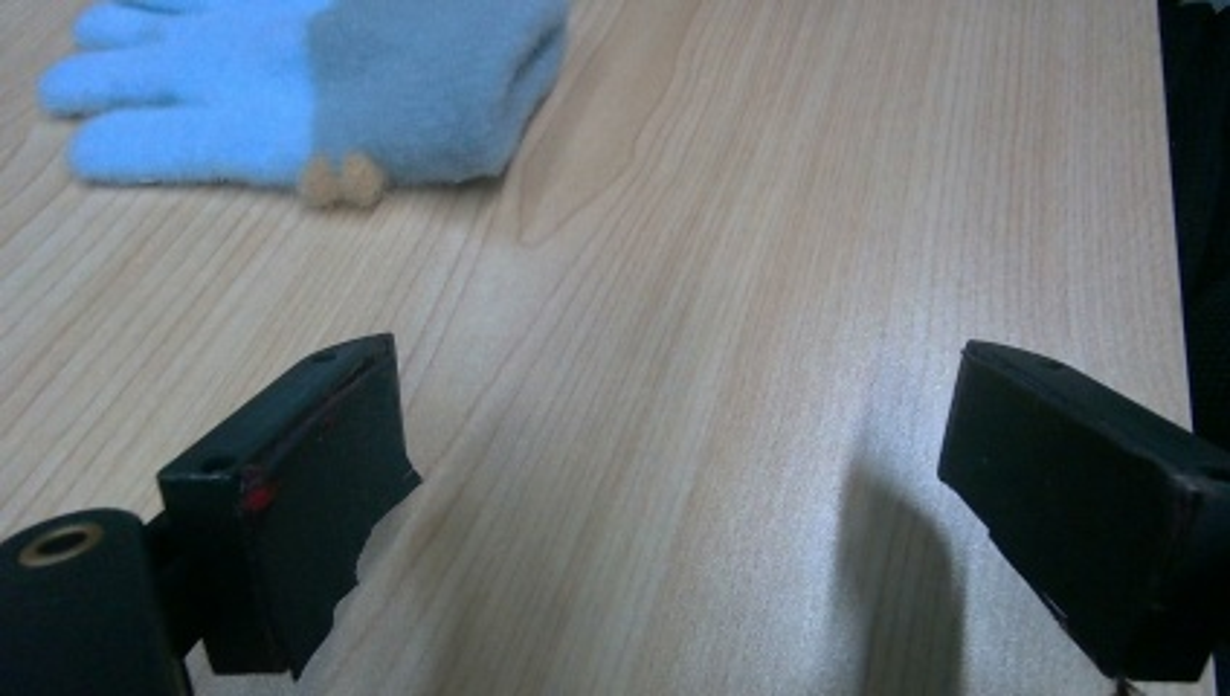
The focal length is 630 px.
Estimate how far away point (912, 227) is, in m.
0.135
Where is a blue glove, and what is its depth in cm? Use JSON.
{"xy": [340, 97], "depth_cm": 14.0}
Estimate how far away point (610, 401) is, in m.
0.115
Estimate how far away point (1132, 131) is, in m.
0.148
